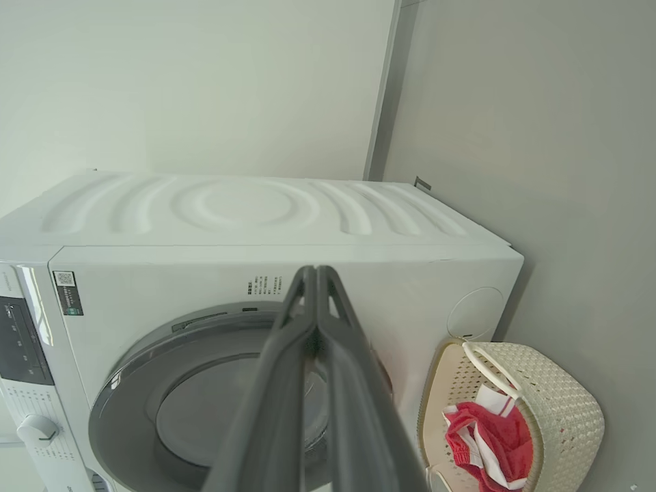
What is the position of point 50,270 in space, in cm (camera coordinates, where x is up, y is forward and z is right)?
(-2.4, 30.3, -26.9)

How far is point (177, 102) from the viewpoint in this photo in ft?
2.298

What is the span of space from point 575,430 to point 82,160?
942mm

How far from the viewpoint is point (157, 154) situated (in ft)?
2.393

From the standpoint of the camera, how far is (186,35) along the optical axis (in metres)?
0.651

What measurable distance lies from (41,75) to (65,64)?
5.4 cm

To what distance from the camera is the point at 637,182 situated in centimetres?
34.8

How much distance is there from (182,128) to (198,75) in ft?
0.381

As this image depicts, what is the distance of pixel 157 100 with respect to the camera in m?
0.691

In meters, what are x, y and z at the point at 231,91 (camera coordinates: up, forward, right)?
(0.343, 0.727, -0.214)

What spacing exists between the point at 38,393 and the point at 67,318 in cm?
13.1

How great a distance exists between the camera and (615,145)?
0.366 metres

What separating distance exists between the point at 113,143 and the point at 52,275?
50.0 cm

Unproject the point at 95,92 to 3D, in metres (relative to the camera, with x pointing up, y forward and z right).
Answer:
(0.317, 0.646, -0.479)

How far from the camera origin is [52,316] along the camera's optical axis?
1.060 feet

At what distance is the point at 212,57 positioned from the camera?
0.686 meters

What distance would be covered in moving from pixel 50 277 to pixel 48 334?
7.4cm

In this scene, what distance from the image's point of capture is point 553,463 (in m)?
0.340
